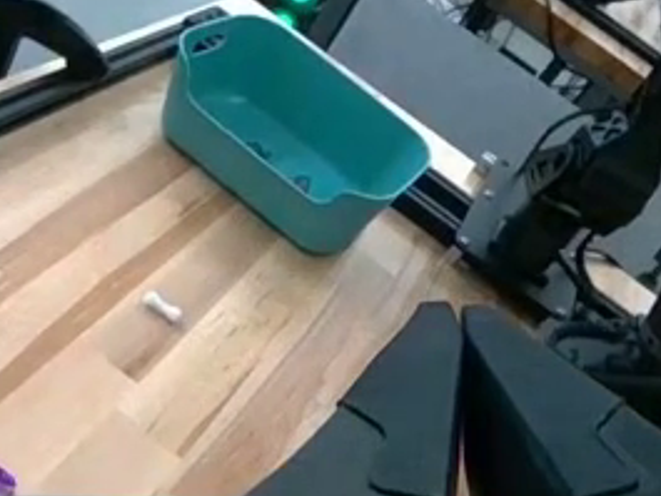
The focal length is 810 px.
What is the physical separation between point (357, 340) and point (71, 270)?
0.204 meters

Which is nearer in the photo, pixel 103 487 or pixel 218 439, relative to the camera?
pixel 103 487

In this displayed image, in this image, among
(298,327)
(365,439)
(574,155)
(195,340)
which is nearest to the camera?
(365,439)

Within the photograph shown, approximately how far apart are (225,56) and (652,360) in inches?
16.68

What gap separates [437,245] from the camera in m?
0.736

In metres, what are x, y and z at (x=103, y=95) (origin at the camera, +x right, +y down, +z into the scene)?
(-0.178, -0.121, 0.647)

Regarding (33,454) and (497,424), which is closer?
(497,424)

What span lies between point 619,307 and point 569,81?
37.94 inches

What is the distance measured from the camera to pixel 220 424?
482 mm

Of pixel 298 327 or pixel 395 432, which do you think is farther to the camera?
pixel 298 327

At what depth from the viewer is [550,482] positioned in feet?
0.211

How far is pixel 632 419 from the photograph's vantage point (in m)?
0.070

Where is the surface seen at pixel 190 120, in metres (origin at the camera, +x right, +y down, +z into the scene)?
(-0.105, -0.097, 0.620)

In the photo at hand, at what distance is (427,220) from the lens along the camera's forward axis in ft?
2.437

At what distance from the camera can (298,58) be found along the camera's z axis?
70.8 cm

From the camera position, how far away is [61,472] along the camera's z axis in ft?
1.364

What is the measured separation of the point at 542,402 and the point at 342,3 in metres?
1.748

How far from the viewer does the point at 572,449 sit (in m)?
0.065

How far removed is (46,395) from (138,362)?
0.058m

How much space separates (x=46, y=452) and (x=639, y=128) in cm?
48.3

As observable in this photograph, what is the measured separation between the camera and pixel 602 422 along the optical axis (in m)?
0.069

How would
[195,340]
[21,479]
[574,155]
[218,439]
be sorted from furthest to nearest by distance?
[574,155], [195,340], [218,439], [21,479]

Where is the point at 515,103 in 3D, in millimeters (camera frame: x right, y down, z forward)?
(386, -302, 1649)
